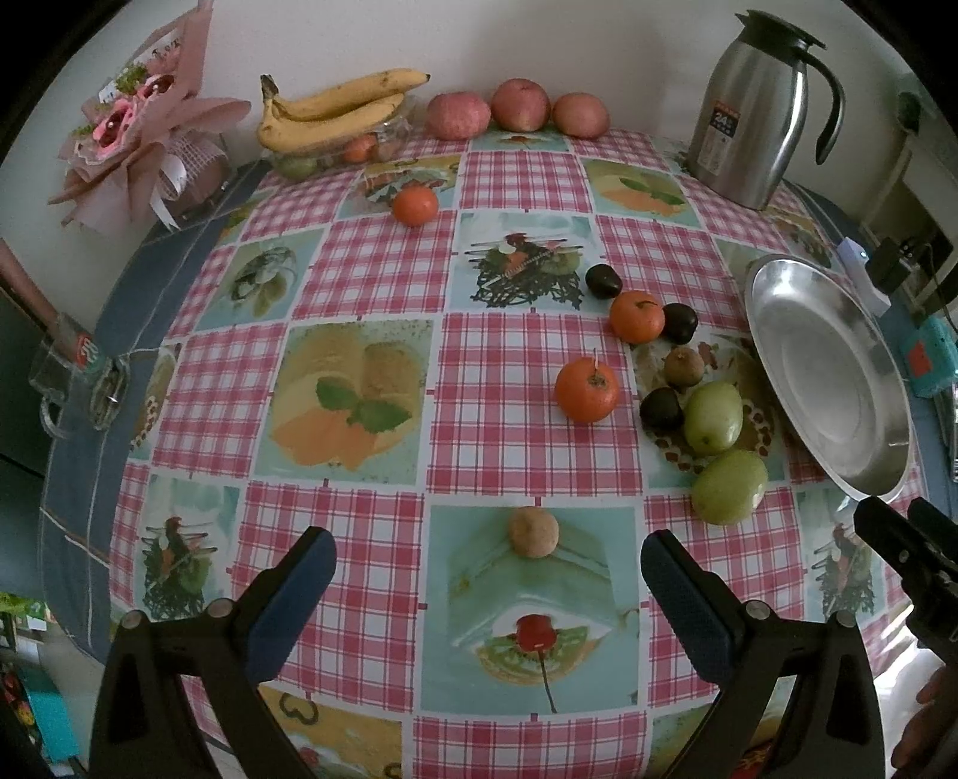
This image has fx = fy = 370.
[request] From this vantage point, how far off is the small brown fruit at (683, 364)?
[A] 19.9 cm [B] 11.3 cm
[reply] [A]
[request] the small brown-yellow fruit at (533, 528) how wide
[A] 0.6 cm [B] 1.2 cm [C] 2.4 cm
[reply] [C]
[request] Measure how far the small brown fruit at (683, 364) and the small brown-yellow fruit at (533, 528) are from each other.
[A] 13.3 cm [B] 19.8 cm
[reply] [A]
